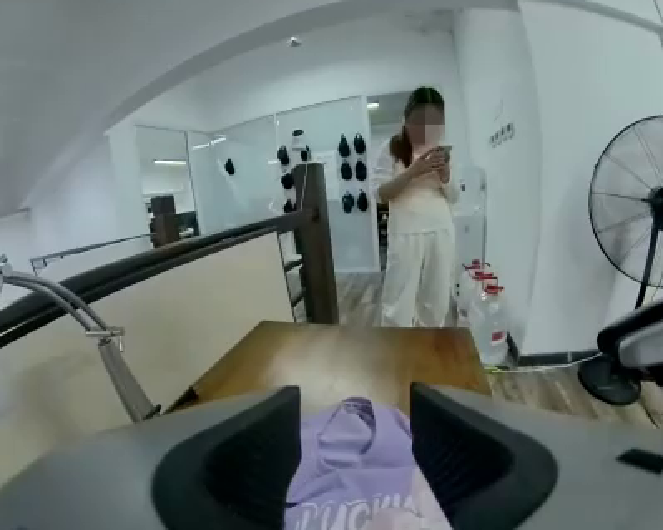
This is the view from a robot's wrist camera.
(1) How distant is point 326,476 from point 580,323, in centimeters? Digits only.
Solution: 158.3
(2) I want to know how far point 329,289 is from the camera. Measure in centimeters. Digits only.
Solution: 159.3
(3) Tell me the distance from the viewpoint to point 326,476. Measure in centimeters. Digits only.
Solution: 28.5
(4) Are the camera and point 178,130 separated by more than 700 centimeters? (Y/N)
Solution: N
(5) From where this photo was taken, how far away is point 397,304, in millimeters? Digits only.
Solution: 1348
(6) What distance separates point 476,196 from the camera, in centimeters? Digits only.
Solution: 209.7
